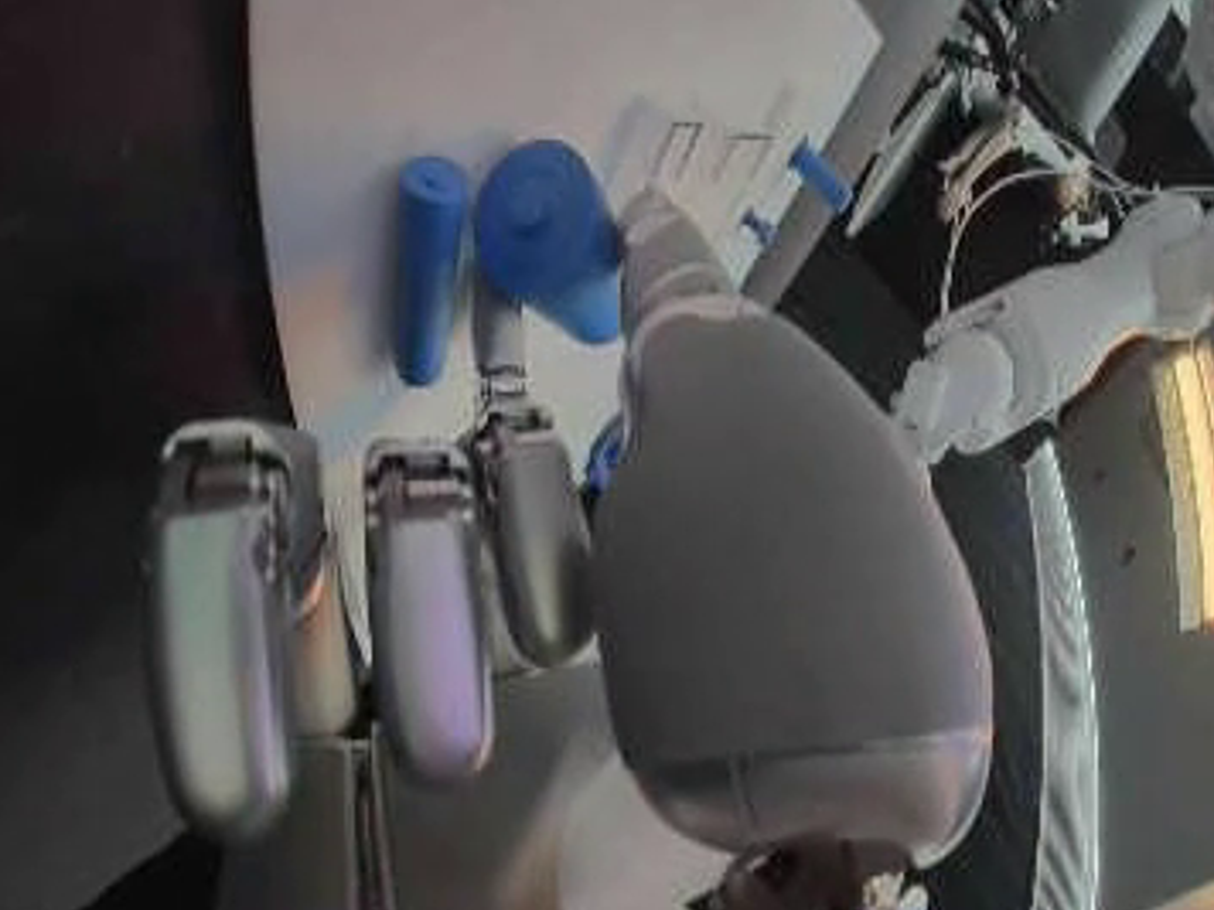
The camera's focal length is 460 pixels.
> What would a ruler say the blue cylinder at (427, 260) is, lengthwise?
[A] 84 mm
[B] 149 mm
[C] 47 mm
C
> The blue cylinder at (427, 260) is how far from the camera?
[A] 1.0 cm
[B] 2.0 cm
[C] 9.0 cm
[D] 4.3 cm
C
